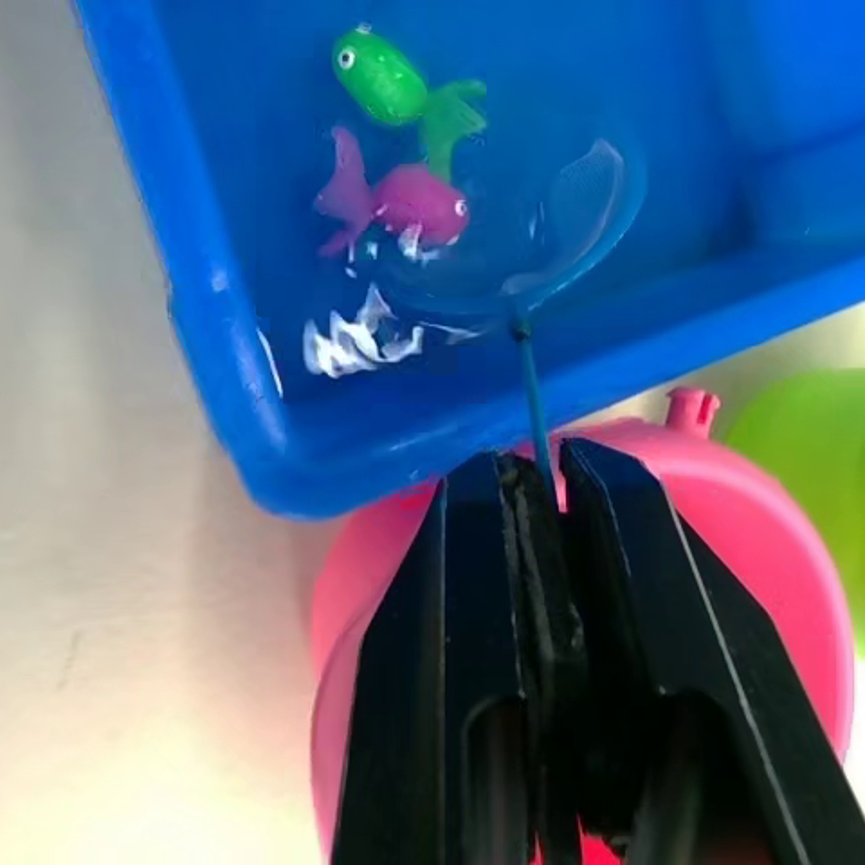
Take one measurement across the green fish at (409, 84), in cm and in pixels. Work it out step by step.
Real size ≈ 3.7 cm
Edge pixels: (349, 32), (466, 134)
Size in pixels = √((466 - 349)² + (134 - 32)²) = 155 px
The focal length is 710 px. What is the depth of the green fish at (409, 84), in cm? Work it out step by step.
Depth = focal length × real size / size in pixels = 710 × 3.7 / 155 = 16.9 cm
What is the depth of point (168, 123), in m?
0.115
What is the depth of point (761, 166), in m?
0.231
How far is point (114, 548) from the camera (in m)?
0.170
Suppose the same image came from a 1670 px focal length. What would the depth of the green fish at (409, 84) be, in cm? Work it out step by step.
Depth = focal length × real size / size in pixels = 1670 × 3.7 / 155 = 39.9 cm
